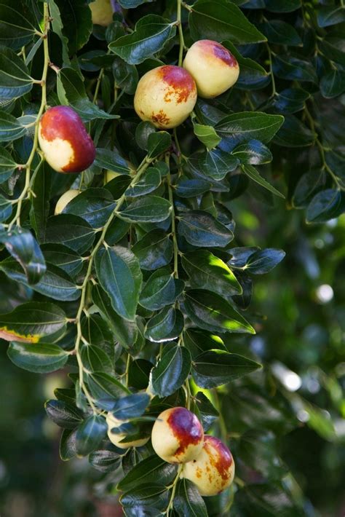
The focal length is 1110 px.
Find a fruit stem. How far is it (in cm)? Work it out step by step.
Position in the image: (87, 279)
Endpoints: (94, 412), (146, 156)
Span in the image = sqrt((146 - 94)**2 + (412 - 156)**2) = 261 px
Physical span ~ 13.9 cm
Depth = focal length * physical span / span in the image = 1110 * 13.9 / 261 = 59.1 cm
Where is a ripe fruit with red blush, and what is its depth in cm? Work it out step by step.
Position in the image: (65, 140)
Endpoints: (50, 108), (79, 172)
Span in the image = sqrt((79 - 50)**2 + (172 - 108)**2) = 70 px
Physical span ~ 3.4 cm
Depth = focal length * physical span / span in the image = 1110 * 3.4 / 70 = 53.9 cm
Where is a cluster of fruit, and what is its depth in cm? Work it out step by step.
Position in the image: (183, 449)
Endpoints: (109, 413), (233, 474)
Span in the image = sqrt((233 - 109)**2 + (474 - 413)**2) = 138 px
Physical span ~ 7.0 cm
Depth = focal length * physical span / span in the image = 1110 * 7.0 / 138 = 56.3 cm
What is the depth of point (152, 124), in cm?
60.3
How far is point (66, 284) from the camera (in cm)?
55.6
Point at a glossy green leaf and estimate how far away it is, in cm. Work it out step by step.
Position in the image: (120, 279)
Endpoints: (110, 247), (132, 320)
Span in the image = sqrt((132 - 110)**2 + (320 - 247)**2) = 76 px
Physical span ~ 3.8 cm
Depth = focal length * physical span / span in the image = 1110 * 3.8 / 76 = 55.5 cm
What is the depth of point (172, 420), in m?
0.552
